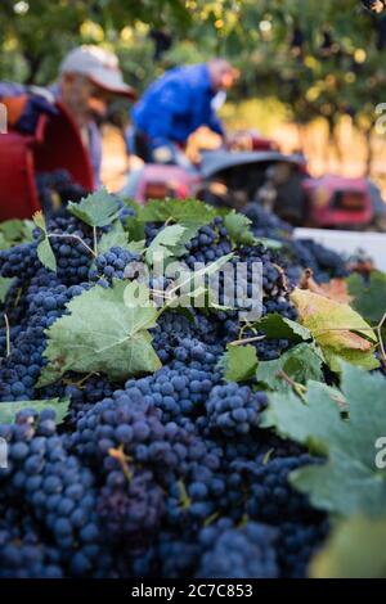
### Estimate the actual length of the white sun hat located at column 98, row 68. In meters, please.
0.29

